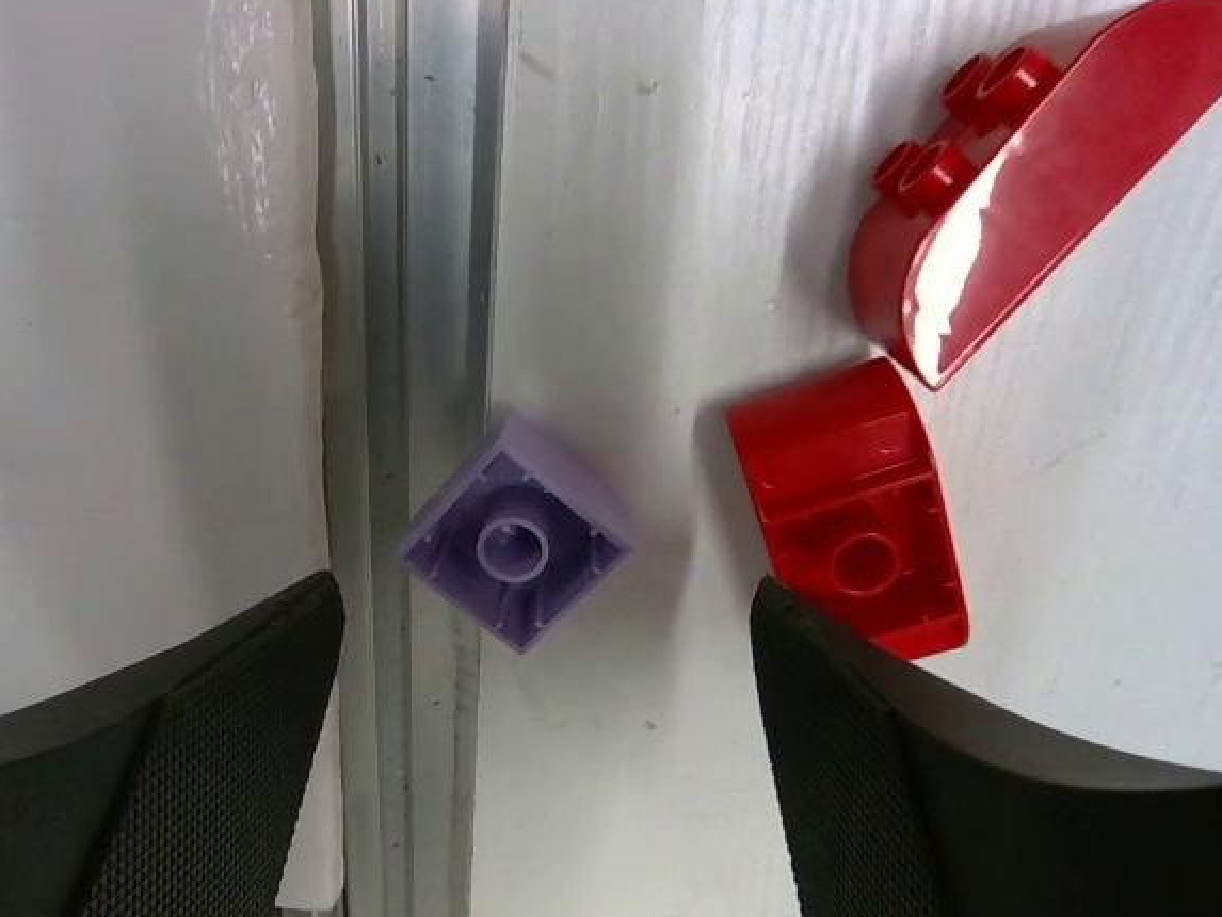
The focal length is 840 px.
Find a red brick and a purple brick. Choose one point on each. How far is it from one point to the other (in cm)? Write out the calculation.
Red brick: pixel (845, 510), depth: about 14.9 cm
Purple brick: pixel (515, 534), depth: about 16.0 cm
Offset in the image plane: about 6.0 cm
Depth offset = 16.0 - 14.9 = 1.1 cm
Distance = sqrt(offset in the image plane^2 + depth offset^2) = sqrt(6.0^2 + 1.1^2) = 6.1 cm
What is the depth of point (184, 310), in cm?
15.4
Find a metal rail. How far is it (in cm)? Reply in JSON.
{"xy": [408, 233], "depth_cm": 15.4}
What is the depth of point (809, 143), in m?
0.143
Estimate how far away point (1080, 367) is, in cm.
15.7
